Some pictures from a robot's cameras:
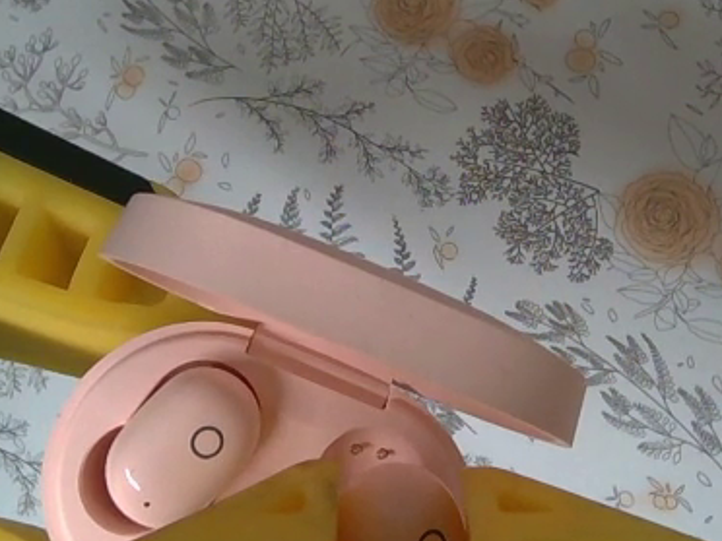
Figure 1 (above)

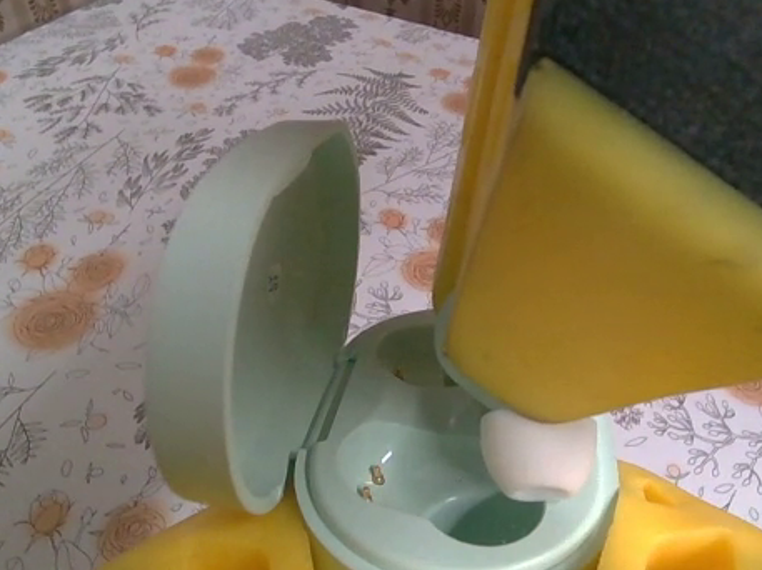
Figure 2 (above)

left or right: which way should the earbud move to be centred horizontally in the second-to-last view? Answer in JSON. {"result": "right"}
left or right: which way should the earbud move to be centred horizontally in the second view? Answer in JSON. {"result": "left"}
